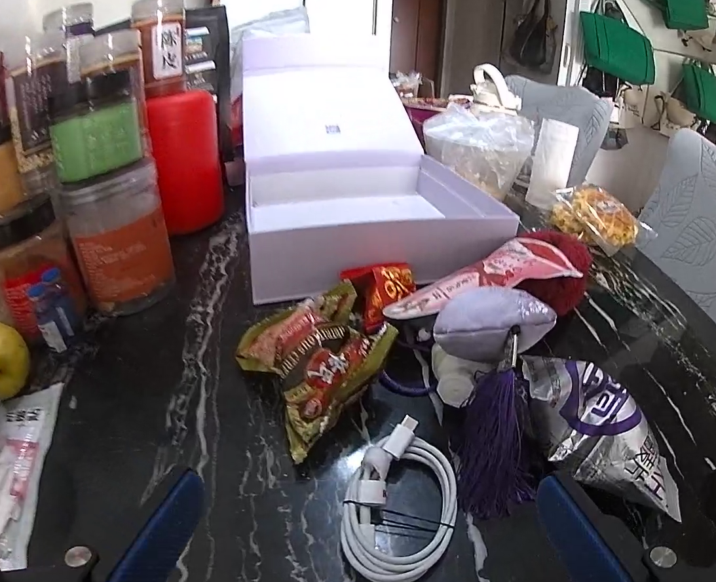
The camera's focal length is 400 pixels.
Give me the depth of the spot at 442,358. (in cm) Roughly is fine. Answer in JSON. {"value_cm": 22}
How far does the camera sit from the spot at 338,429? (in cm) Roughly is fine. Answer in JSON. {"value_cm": 20}
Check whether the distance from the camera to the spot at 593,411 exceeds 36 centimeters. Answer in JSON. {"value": false}
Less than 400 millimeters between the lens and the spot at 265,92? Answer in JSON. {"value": false}
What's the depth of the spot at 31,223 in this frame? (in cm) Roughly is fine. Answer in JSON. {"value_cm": 22}
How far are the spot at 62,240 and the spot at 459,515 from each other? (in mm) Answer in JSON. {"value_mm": 326}
